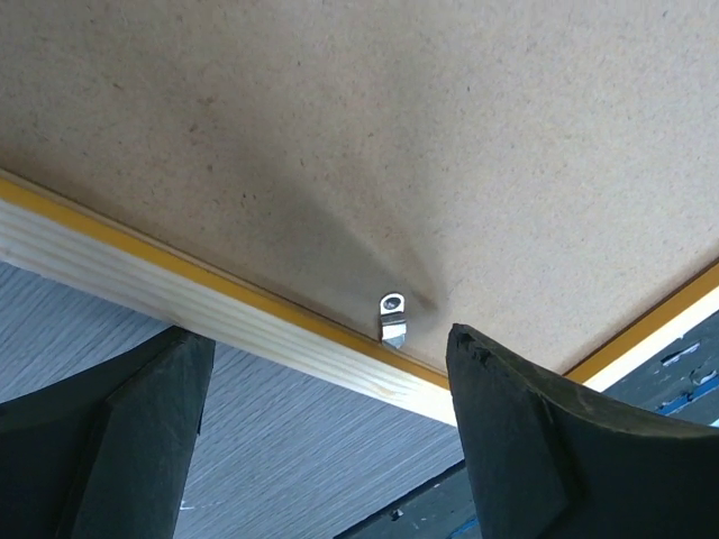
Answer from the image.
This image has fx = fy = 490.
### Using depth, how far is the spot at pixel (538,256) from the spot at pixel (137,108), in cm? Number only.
13.3

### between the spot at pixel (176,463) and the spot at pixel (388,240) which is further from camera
spot at pixel (388,240)

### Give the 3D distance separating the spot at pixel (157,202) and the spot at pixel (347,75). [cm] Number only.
5.7

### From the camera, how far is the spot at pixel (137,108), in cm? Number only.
10.6

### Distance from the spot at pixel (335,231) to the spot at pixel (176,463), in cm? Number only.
7.5

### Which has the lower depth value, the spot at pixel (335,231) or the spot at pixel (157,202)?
spot at pixel (157,202)

